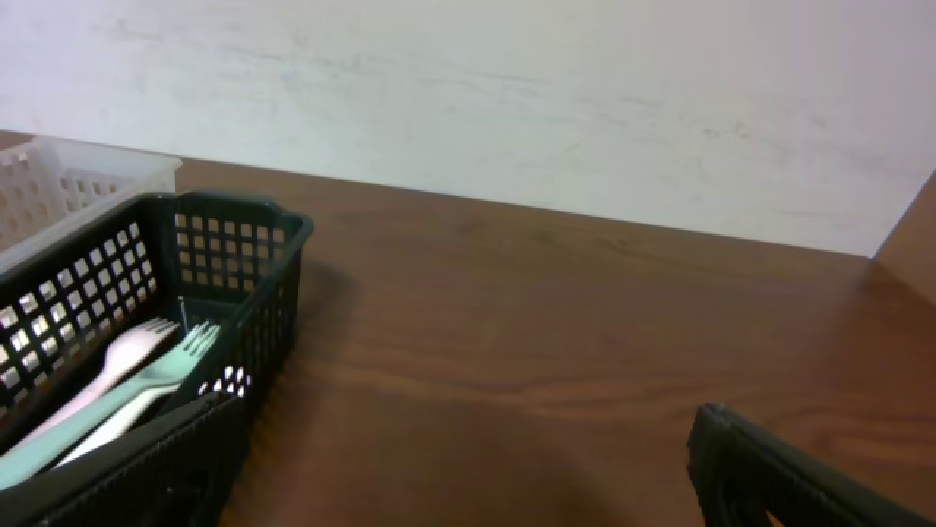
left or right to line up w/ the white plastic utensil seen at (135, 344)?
Left
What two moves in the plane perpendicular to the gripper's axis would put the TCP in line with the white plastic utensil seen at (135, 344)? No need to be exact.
Left 22 cm, down 11 cm
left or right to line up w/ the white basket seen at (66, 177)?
Left
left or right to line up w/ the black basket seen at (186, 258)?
Left
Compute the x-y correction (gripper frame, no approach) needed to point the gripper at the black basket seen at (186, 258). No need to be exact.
Left 21 cm, down 7 cm
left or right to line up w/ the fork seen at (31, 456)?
Left
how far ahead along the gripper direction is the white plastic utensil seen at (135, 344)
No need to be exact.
19 cm
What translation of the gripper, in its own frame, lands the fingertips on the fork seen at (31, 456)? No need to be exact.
Left 22 cm, down 12 cm, forward 10 cm
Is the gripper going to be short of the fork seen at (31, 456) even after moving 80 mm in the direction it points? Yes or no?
Yes
